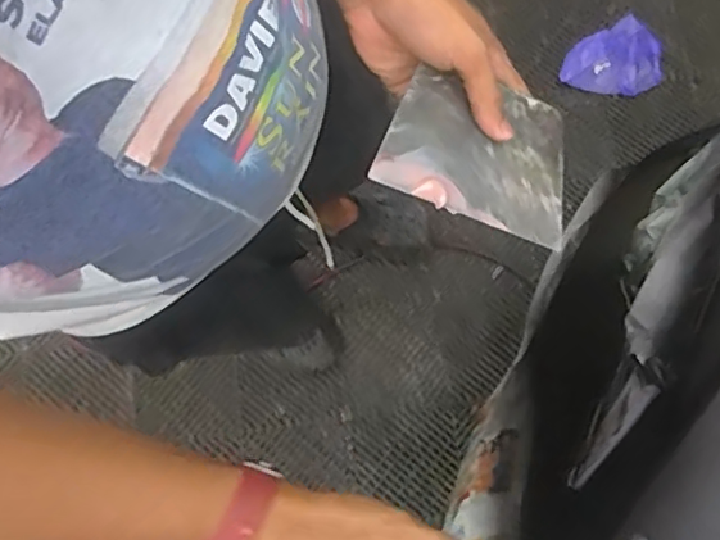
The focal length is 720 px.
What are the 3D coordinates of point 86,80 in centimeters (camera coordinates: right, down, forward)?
(-11.1, -8.0, 30.0)

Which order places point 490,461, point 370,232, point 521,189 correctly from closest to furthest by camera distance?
point 521,189 < point 490,461 < point 370,232

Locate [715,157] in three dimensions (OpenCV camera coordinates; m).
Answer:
(0.342, -0.110, 0.647)

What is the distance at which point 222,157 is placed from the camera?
384 mm

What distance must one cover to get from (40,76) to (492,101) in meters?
0.267

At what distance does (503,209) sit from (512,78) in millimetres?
94

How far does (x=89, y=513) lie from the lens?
41.6 cm

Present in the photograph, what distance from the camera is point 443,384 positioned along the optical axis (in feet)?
4.621

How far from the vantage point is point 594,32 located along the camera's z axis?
1.434 m

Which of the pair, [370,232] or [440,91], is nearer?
[440,91]

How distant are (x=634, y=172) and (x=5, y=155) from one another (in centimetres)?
76.6

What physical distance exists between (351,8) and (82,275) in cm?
22.3

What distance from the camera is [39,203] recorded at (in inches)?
12.55

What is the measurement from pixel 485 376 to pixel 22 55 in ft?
4.004

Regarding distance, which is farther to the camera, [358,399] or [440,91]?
[358,399]

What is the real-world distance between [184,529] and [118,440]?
2.45 inches

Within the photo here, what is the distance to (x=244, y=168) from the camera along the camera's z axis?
40.2cm

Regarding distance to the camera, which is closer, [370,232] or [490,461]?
[490,461]

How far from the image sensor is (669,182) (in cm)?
69.6

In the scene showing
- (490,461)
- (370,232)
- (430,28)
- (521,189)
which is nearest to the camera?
(430,28)

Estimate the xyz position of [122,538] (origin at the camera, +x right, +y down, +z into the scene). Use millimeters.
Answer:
(-126, 142, 424)

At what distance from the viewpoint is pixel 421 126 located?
0.446 m

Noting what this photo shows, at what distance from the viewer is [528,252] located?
1.405m
